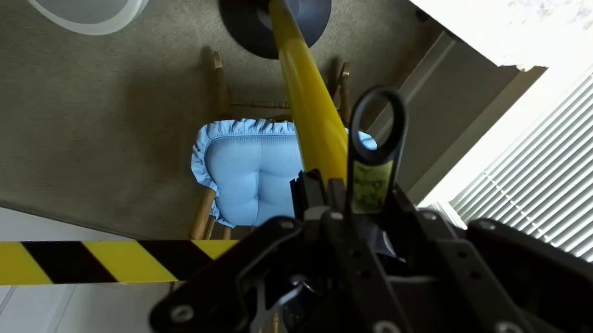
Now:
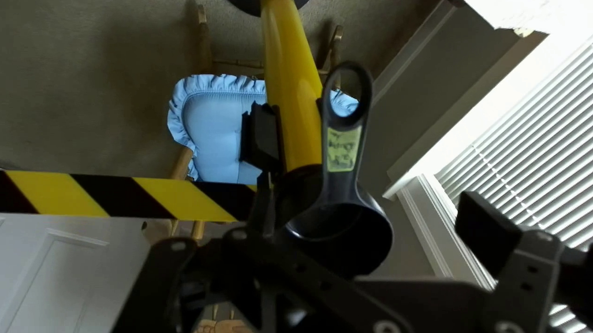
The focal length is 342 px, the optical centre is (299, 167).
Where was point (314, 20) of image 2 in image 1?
[322, 58]
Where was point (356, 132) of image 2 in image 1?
moved
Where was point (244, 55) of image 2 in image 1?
[256, 94]
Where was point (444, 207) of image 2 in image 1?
hidden
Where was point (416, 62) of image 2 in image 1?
[421, 92]
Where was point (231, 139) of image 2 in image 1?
[251, 178]
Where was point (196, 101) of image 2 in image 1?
[219, 145]
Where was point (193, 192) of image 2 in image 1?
hidden
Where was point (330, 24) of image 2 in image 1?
[338, 61]
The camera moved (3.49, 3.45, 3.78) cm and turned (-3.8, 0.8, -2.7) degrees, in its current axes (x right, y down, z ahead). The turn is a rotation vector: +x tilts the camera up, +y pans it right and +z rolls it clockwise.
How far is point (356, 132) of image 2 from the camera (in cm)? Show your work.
Match in image 1: it moved, so can't triangulate
Depth ≈ 17.9 cm
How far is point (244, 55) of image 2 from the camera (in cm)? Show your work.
Match in image 1: (256, 94)
Lens distortion: small
Without the rotation = (256, 94) rotated by (3.8, -0.8, 2.7) degrees = (254, 68)
Disparity in y = 68 − 55 = 13 px
Pixels from centre = 68 − 167 = -99 px
Depth = (focal length × move down − pixels from centre × move ahead) ÷ disparity = (342 × 3.45 − (-99) × 3.78) ÷ 13 = (1179.9 − (-374.22)) ÷ 13 = 1554.12 ÷ 13 = 119.5 cm
